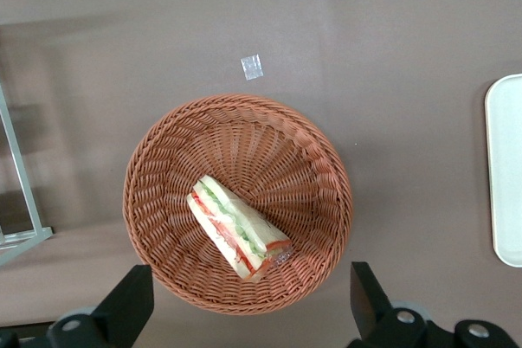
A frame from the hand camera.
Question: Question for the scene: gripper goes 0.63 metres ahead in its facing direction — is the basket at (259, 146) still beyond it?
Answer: No.

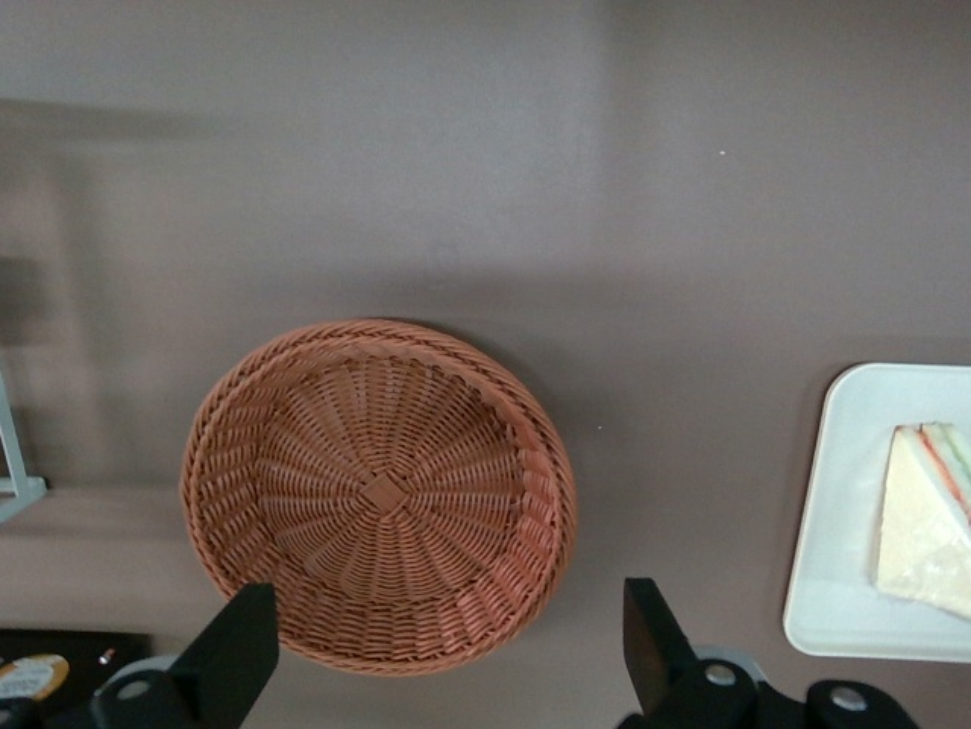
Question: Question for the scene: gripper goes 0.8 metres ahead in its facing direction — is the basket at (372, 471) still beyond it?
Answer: No.

